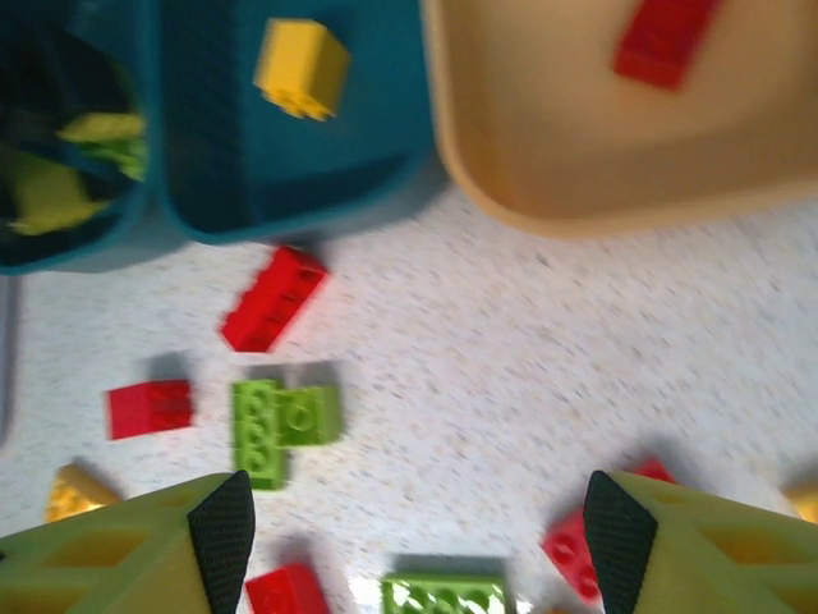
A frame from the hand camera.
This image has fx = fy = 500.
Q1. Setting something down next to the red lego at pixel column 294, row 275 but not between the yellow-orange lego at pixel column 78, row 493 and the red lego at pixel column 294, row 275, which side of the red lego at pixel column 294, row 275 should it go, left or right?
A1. Right.

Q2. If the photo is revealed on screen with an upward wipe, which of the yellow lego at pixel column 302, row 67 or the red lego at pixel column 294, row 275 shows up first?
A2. The red lego.

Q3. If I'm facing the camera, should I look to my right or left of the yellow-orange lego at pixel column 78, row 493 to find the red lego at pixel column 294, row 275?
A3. Left.

